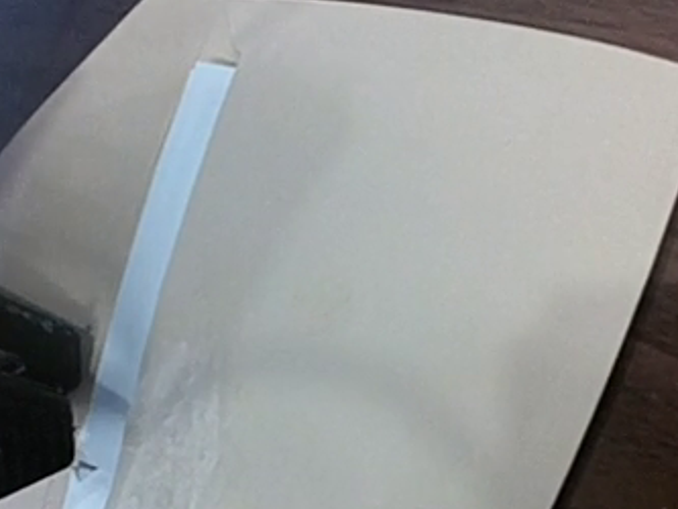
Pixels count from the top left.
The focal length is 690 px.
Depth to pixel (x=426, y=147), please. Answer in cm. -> 11.6 centimeters.
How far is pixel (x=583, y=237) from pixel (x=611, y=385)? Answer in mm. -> It comes to 22 millimeters.
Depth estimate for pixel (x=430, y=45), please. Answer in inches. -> Pixel (x=430, y=45) sits about 4.8 inches away.
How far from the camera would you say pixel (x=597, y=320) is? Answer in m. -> The camera is 0.094 meters from pixel (x=597, y=320).
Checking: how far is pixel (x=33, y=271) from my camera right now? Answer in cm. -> I'd say 17.3 centimeters.
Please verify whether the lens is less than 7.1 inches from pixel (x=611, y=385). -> Yes
